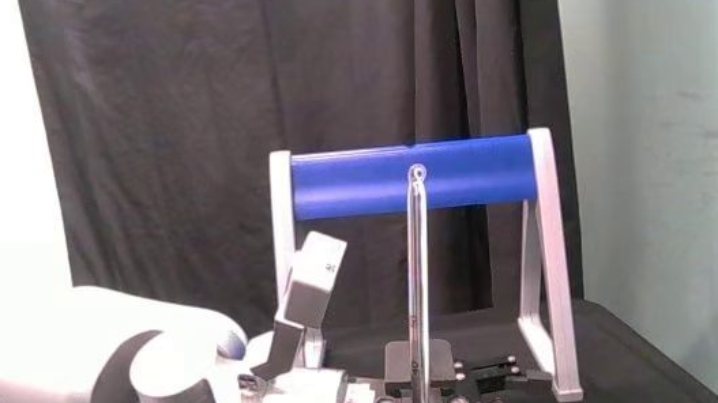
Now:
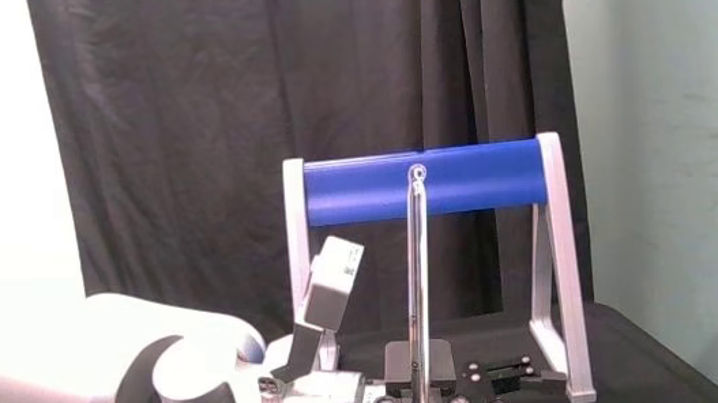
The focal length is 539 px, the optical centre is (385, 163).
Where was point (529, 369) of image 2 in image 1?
[514, 368]
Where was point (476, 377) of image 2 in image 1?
[460, 376]
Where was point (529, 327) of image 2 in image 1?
[517, 324]
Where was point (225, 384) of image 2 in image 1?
[204, 381]
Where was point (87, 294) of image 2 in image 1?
[74, 284]
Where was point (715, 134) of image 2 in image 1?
[708, 132]
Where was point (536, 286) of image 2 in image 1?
[525, 283]
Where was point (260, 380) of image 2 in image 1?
[240, 377]
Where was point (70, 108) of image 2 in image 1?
[58, 96]
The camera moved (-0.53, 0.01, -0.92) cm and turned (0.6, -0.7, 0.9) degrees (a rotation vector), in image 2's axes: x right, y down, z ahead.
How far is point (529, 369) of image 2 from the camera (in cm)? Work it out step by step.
In image 1: (514, 368)
Lens distortion: small
Without the rotation = (514, 368) rotated by (-0.6, 0.7, -0.9) degrees = (525, 373)
Shift in x = 525 - 529 = -4 px, too small to triangulate
Estimated depth ≈ 39.9 cm
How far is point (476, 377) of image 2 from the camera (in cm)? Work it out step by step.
In image 1: (460, 376)
Lens distortion: small
Without the rotation = (460, 376) rotated by (-0.6, 0.7, -0.9) degrees = (470, 382)
Shift in x = 470 - 476 = -6 px, too small to triangulate
Estimated depth ≈ 39.5 cm
